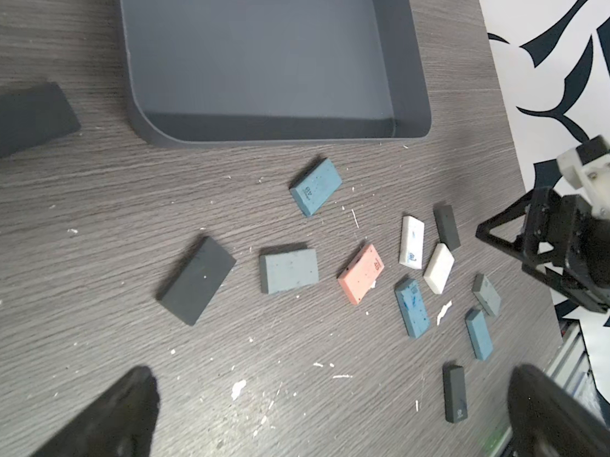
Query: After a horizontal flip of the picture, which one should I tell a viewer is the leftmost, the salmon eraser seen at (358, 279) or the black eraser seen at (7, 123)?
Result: the salmon eraser
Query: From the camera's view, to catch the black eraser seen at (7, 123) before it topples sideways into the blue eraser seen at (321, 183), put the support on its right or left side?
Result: right
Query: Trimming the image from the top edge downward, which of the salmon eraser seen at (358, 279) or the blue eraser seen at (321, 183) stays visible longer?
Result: the salmon eraser
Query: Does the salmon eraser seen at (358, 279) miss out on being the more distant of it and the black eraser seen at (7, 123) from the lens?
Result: no
